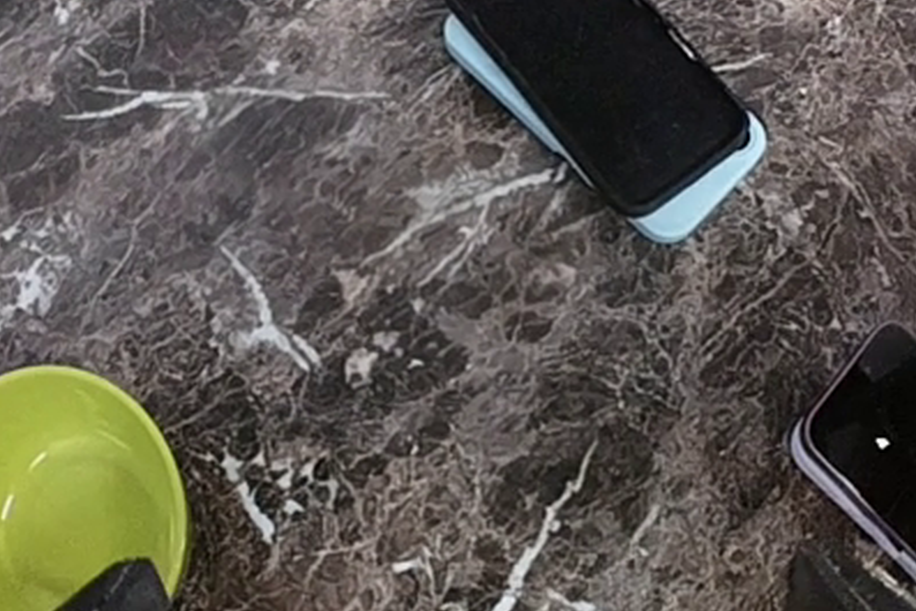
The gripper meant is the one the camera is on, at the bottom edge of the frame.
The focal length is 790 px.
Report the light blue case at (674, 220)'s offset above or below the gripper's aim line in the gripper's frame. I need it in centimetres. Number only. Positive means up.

-5.8

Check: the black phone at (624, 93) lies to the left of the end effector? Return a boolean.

False

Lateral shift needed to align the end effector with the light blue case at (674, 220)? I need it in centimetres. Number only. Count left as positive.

-8.8

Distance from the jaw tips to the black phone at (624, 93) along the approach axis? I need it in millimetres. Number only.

268

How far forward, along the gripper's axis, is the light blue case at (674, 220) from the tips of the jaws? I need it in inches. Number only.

9.2

